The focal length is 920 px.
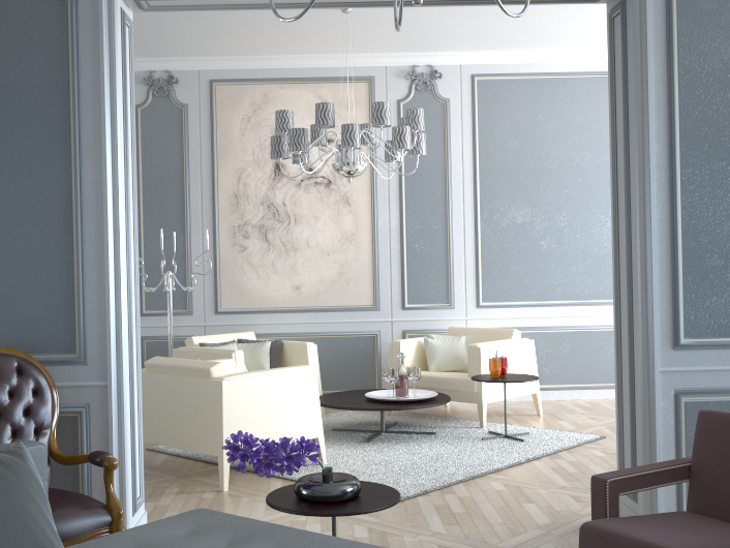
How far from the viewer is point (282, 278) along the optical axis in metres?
7.18

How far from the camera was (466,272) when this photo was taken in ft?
23.8

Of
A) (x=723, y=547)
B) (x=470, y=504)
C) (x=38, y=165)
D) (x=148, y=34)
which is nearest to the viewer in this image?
(x=723, y=547)

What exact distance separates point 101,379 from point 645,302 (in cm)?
214

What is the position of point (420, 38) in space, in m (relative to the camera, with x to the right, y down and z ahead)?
(0.40, -1.72, 6.71)

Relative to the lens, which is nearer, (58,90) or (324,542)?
(324,542)

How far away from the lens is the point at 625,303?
12.4ft

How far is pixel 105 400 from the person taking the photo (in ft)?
11.5

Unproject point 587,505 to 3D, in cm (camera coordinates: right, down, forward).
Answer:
(100, 104, 415)

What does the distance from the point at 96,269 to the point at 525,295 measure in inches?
174

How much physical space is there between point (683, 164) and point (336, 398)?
2992 millimetres

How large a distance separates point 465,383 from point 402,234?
1546mm

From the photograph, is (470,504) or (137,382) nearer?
(137,382)

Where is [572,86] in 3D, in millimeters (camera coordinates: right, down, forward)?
(1633, -1481, 7287)

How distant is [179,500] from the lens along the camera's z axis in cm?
433

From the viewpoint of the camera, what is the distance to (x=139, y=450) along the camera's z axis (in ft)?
12.3

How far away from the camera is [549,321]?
7292mm

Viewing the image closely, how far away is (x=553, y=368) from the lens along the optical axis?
23.9 feet

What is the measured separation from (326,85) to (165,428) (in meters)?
3.37

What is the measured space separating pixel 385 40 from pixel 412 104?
2.16 feet

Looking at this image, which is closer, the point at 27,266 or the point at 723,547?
the point at 723,547

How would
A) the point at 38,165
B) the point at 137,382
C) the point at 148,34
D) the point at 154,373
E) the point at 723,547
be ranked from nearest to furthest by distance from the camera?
the point at 723,547 → the point at 38,165 → the point at 137,382 → the point at 154,373 → the point at 148,34

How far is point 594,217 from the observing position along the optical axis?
24.0 feet
